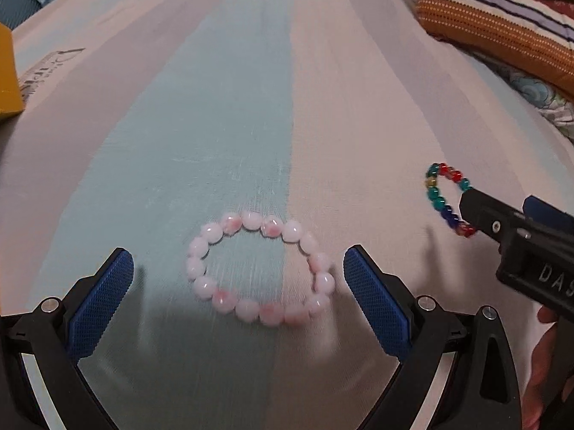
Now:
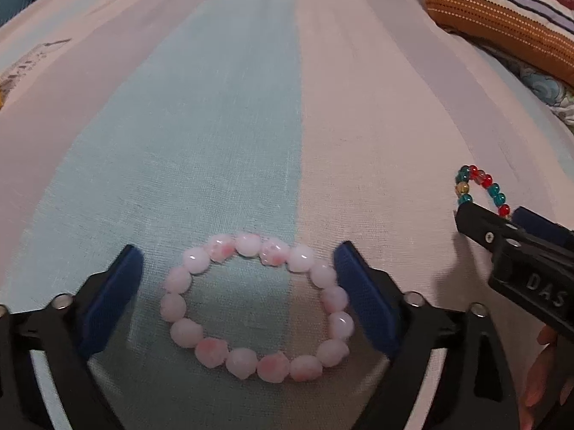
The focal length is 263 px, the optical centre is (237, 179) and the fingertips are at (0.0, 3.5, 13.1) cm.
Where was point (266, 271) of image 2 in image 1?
[265, 241]
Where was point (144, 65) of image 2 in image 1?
[158, 77]
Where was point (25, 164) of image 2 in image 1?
[56, 161]
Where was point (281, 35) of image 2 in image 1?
[278, 49]
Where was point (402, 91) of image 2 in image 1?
[383, 99]
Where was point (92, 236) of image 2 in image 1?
[124, 218]
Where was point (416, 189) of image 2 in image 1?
[388, 181]
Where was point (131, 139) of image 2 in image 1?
[152, 140]
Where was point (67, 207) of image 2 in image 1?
[100, 195]
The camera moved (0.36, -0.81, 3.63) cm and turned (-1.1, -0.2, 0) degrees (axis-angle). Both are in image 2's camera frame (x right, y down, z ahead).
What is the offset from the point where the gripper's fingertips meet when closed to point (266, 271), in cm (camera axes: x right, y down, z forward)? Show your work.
Match in image 1: (265, 241)
Lens distortion: too large to triangulate
Depth ≈ 10.5 cm
Right of the camera ≈ 1.2 cm
Down from the camera ≈ 3.9 cm
Offset = (right, down, depth) - fingertips = (1.2, 3.9, 10.5) - (0.0, 3.5, 13.1) = (1.2, 0.4, -2.6) cm
Between the fingers? maybe
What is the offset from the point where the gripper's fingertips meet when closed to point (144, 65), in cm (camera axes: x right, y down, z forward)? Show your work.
Match in image 1: (158, 77)
Lens distortion: too large to triangulate
Depth ≈ 21.7 cm
Right of the camera ≈ -8.7 cm
Down from the camera ≈ -10.6 cm
Offset = (right, down, depth) - fingertips = (-8.7, -10.6, 21.7) - (0.0, 3.5, 13.1) = (-8.7, -14.1, 8.6) cm
Between the fingers? no
